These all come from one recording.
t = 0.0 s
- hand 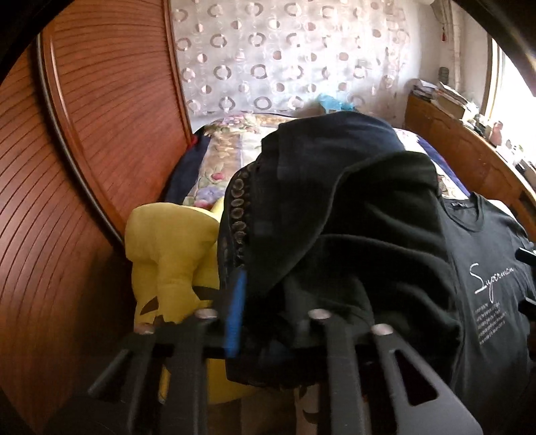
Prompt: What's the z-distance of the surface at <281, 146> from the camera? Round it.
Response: Around 19 cm.

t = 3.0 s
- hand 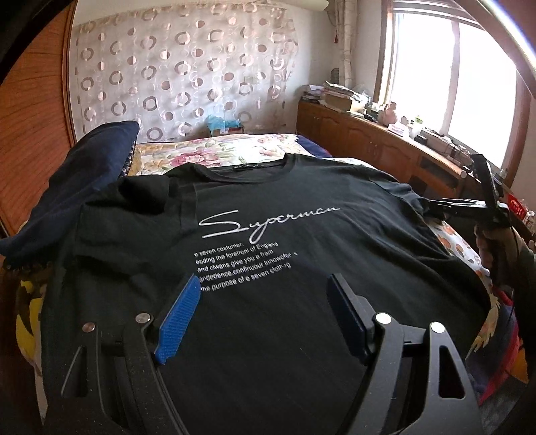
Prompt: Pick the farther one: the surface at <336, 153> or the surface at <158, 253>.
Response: The surface at <336, 153>.

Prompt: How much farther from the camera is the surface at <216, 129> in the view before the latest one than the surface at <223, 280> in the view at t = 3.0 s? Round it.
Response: 76 cm.

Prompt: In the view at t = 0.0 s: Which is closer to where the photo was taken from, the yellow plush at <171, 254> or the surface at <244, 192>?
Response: The surface at <244, 192>.

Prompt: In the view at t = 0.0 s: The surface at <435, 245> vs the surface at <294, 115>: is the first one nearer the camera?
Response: Yes.

